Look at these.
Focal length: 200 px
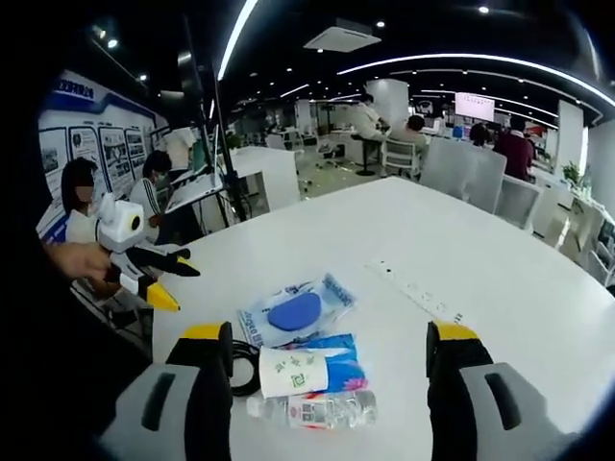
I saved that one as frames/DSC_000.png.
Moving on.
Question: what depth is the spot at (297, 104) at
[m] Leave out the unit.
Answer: 4.91

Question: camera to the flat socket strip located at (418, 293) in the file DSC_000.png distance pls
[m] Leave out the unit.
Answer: 0.40

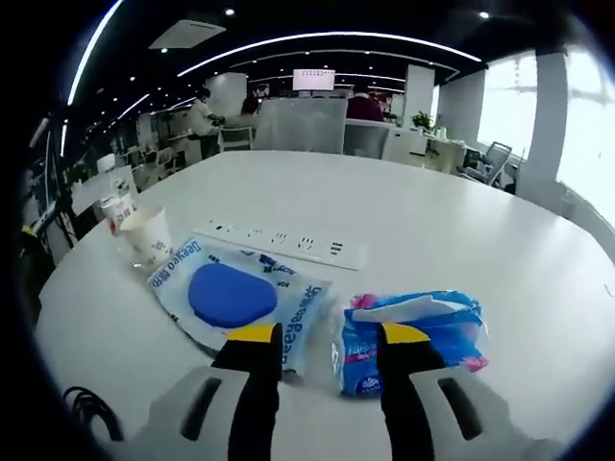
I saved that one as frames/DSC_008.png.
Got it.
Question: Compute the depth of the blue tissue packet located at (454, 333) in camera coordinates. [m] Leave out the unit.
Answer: 0.14

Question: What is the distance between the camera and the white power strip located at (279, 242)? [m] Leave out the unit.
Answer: 0.30

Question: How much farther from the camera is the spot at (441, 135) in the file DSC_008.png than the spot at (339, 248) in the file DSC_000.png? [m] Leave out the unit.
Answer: 2.30

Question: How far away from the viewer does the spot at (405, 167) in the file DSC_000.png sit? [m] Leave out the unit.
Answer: 2.62

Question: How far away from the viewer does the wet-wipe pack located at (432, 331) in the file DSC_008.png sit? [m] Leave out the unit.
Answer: 0.14

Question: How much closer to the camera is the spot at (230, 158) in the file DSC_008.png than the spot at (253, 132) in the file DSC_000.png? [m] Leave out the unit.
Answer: 4.29

